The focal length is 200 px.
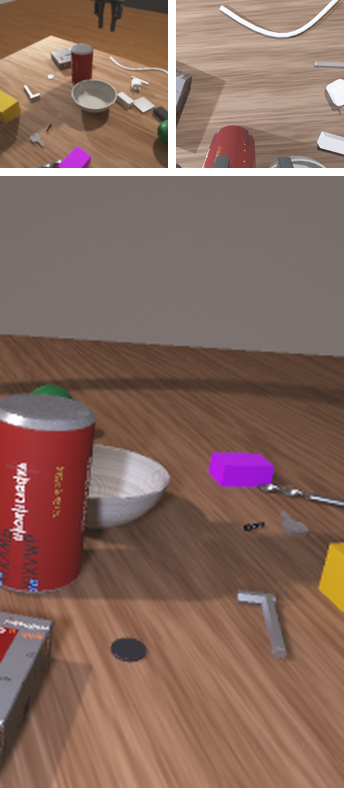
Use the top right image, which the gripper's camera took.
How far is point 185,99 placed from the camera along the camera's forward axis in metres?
0.292

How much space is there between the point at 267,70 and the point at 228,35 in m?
0.071

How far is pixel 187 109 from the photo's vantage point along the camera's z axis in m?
0.296

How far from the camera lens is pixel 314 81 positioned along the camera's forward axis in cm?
29.5

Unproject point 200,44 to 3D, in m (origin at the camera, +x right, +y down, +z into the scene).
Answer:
(-0.079, -0.052, 0.274)

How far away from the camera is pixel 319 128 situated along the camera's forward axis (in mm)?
314

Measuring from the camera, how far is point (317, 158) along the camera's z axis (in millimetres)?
327

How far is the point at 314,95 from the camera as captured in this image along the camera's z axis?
0.984 feet

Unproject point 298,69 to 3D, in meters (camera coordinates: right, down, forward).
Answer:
(0.054, -0.019, 0.289)

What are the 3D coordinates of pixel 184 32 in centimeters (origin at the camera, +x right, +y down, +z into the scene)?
(-10.0, -6.8, 26.9)

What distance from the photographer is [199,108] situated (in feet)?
0.973

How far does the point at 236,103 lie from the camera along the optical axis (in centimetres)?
29.7

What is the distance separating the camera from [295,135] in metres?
0.315
